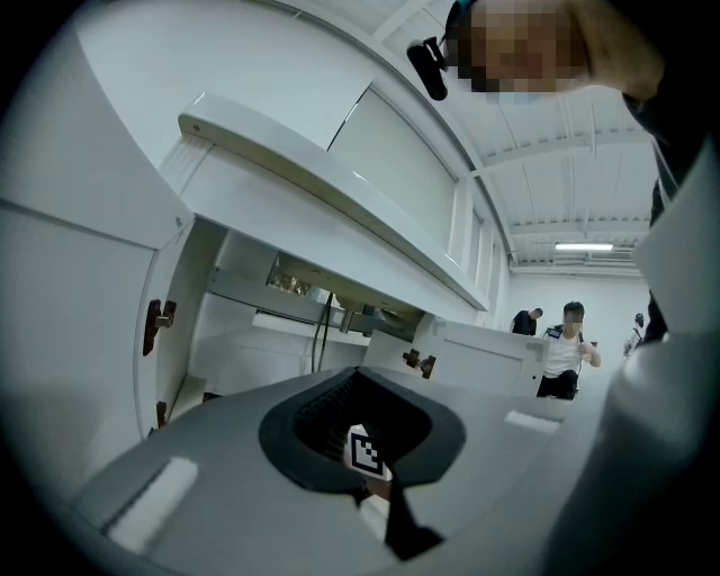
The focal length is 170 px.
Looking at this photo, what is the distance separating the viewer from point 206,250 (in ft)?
1.058

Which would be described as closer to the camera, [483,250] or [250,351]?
[250,351]

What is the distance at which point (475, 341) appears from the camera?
0.334 m

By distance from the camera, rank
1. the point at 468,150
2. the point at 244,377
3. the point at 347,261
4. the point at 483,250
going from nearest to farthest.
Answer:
the point at 347,261 → the point at 244,377 → the point at 468,150 → the point at 483,250

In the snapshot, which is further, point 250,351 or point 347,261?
point 250,351

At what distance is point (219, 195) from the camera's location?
6.04 inches

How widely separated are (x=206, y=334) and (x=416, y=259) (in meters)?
0.718

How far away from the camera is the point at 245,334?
1.858ft

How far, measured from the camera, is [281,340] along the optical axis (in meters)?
0.648

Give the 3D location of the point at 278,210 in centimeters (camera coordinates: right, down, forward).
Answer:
(-9.8, -9.4, 19.5)

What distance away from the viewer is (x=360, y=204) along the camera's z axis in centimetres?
22.1

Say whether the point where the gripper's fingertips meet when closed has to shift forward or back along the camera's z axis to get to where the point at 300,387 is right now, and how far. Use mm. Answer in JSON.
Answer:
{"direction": "back", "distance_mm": 32}

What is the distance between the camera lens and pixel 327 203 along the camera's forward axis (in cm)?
23.1

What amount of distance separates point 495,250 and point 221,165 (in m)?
4.231

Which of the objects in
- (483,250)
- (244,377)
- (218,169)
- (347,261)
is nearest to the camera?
(218,169)

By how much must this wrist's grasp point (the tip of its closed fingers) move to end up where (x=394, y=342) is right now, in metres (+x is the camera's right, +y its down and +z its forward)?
(0.118, 0.135, 0.420)

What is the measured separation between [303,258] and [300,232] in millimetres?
35

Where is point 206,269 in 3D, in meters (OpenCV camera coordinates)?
(-0.417, -0.043, 0.383)

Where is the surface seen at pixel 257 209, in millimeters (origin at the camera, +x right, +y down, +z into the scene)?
(-120, -92, 181)

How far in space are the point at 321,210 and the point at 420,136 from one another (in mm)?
2082

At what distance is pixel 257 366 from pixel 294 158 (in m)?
0.725

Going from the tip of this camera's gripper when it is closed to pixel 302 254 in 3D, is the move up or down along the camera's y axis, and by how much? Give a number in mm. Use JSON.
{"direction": "up", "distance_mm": 94}

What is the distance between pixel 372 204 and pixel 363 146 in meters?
1.183

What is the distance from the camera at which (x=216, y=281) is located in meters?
0.473

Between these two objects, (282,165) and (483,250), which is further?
(483,250)

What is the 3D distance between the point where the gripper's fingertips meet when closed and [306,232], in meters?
0.181

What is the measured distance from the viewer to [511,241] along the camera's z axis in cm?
279.7
